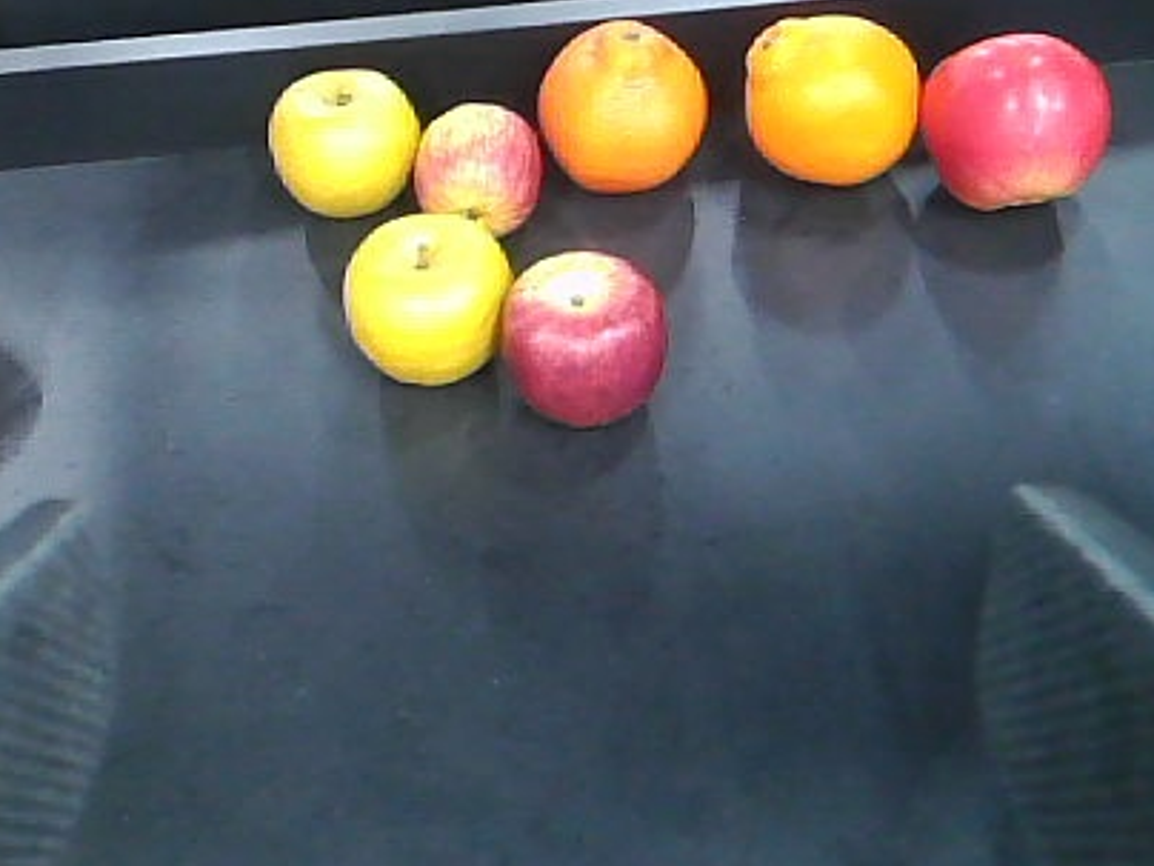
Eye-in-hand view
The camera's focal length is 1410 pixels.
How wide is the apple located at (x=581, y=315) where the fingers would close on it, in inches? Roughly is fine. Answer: That'd be about 3 inches.
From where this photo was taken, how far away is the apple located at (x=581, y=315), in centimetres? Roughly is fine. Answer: Estimated at 63 centimetres.
